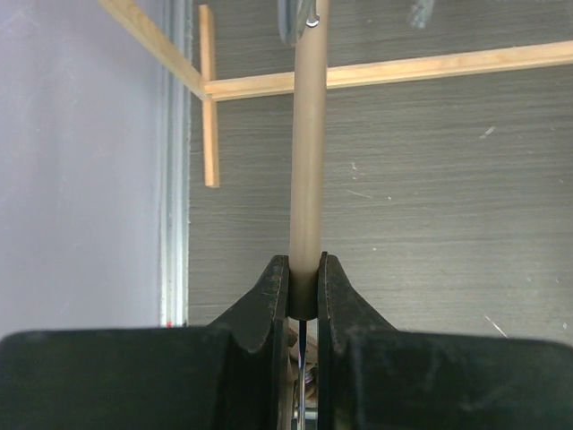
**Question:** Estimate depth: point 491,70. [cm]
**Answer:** 50.9 cm.

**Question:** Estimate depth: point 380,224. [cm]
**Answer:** 53.1 cm.

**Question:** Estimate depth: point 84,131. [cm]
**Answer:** 46.7 cm.

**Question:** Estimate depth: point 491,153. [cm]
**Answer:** 51.1 cm.

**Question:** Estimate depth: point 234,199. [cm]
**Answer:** 57.3 cm.

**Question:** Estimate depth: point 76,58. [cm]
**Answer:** 45.7 cm.

